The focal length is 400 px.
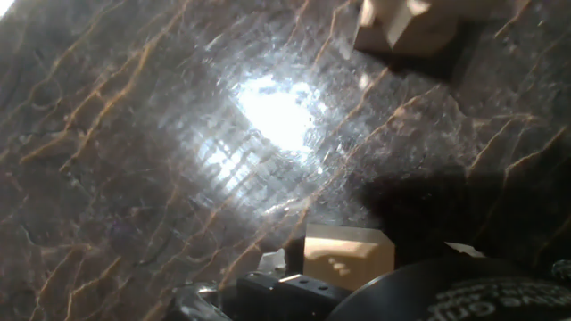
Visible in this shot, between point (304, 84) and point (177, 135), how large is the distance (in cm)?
9.1

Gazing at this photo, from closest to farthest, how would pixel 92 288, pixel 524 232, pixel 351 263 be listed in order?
pixel 351 263
pixel 524 232
pixel 92 288

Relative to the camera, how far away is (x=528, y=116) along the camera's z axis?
25.3cm

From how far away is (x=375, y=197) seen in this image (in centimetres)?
26.0

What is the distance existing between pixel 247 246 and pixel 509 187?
0.560 feet

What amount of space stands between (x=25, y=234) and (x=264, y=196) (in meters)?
0.167

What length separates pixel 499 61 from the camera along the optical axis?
0.254 m

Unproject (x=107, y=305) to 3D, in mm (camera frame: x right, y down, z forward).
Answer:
(-124, 96, 273)

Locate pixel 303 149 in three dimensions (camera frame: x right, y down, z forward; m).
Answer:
(0.008, -0.009, 0.264)

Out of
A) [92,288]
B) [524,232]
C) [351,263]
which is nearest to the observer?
[351,263]

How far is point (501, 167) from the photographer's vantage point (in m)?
0.254

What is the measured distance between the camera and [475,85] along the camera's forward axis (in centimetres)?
25.5

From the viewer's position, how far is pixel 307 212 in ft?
0.865

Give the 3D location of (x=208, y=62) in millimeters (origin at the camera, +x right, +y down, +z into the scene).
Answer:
(-55, -66, 267)

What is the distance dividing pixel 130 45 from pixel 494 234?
0.871ft

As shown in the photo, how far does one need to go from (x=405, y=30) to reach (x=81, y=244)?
9.54 inches

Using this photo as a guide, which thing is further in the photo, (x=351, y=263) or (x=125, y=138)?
(x=125, y=138)

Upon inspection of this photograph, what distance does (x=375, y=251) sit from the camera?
0.185 metres

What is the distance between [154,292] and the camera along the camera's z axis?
0.270m

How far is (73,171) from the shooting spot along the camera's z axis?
274mm

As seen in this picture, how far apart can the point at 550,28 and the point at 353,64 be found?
123 mm

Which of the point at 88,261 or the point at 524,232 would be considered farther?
the point at 88,261

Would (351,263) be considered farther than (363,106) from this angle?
No
